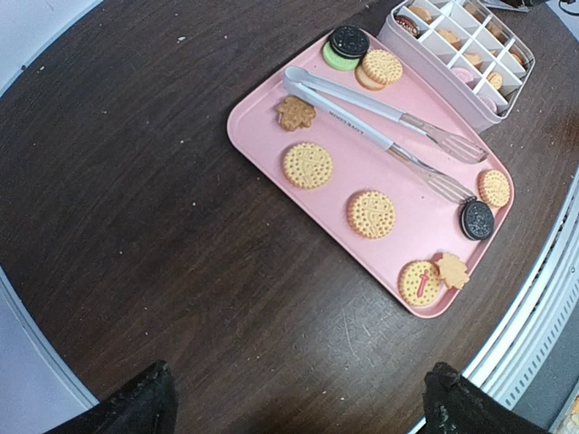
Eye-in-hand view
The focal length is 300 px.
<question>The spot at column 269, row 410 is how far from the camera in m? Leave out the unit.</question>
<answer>0.275</answer>
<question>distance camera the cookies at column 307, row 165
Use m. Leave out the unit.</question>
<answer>0.292</answer>
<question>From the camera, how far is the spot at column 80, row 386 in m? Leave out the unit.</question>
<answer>0.251</answer>
